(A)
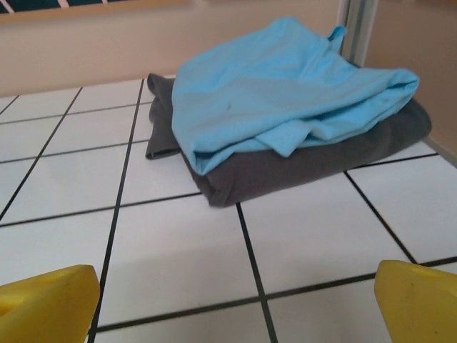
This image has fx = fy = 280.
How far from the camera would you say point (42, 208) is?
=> roughly 241 millimeters
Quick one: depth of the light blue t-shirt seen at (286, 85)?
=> roughly 282 millimeters
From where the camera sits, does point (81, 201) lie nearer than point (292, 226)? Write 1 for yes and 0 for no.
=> 0
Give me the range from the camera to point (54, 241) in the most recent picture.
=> roughly 212 millimeters
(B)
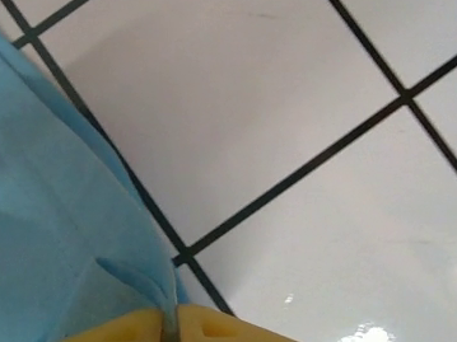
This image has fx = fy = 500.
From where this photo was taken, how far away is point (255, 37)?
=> roughly 188 millimeters
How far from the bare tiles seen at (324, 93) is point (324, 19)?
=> roughly 28 millimeters
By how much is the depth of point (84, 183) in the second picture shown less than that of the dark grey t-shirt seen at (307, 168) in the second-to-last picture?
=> 49 millimeters
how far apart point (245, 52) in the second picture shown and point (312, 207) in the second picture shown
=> roughly 62 millimeters
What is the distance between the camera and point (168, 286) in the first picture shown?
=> roughly 178 millimeters
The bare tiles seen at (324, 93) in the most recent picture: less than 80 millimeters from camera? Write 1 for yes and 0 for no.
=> 0
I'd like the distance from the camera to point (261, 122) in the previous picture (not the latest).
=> roughly 207 millimeters
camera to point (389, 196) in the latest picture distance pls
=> roughly 193 millimeters
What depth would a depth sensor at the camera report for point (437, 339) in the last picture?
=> roughly 195 millimeters
